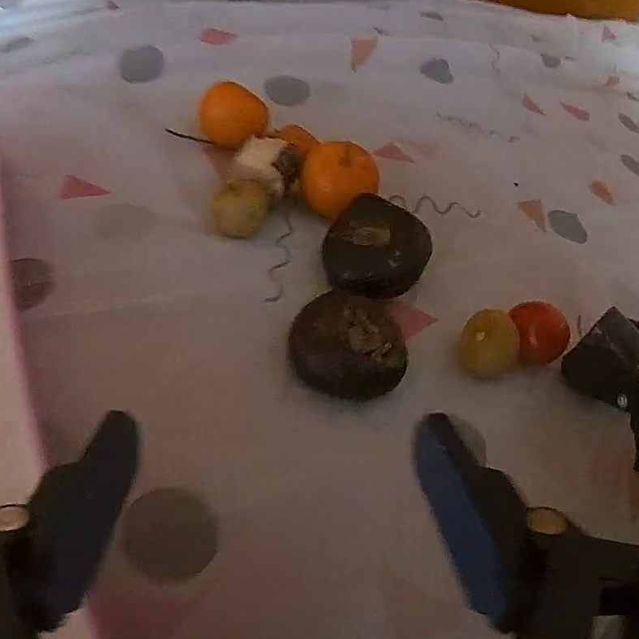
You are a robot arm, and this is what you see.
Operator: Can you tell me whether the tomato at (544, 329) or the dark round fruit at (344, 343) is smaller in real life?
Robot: the tomato
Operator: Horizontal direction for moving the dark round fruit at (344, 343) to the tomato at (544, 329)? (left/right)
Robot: right
